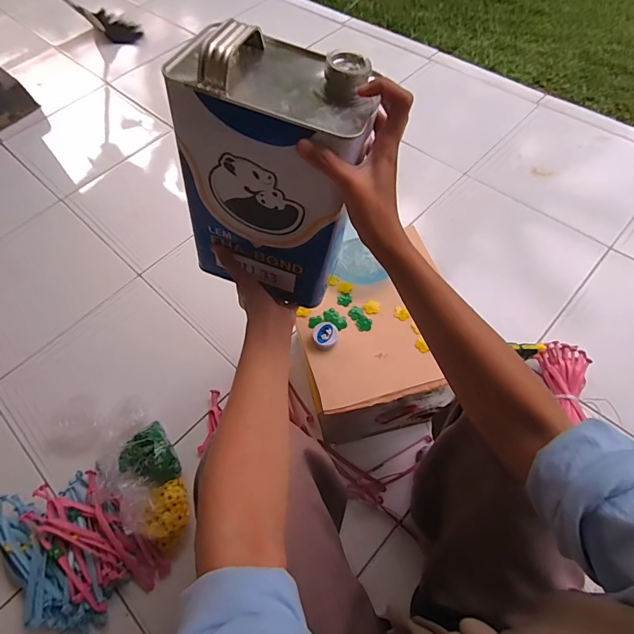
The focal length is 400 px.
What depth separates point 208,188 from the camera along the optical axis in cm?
39.2

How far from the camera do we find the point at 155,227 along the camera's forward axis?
1.039 metres

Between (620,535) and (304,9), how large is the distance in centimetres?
178.8

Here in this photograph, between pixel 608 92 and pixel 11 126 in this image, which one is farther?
pixel 608 92

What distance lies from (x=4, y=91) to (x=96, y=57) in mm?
445

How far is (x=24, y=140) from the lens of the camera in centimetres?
131.5

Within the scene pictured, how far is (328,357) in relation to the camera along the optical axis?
571mm

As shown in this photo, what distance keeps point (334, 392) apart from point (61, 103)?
148.2 centimetres

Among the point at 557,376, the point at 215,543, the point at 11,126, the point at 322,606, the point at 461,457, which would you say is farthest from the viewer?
the point at 11,126

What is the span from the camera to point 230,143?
0.344 metres

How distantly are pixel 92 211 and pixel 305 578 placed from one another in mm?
1077

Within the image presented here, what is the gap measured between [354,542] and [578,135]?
3.882 feet

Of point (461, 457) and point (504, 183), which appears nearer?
point (461, 457)

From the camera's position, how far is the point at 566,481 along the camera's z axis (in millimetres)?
260

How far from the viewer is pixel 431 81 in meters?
1.378

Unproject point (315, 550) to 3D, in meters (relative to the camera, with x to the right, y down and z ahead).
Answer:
(-0.002, 0.222, 0.373)

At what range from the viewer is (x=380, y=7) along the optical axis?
189.5 centimetres

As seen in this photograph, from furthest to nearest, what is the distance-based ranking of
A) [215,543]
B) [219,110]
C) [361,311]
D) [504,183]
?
[504,183], [361,311], [219,110], [215,543]

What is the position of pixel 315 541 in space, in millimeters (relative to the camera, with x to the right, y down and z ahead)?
(-1, 215, 378)

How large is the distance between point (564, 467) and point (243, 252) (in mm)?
359

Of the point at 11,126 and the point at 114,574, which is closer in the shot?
the point at 114,574

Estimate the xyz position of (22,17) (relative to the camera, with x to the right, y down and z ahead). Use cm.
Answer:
(-133.6, -135.7, 184.2)

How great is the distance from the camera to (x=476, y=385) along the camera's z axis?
0.336 meters
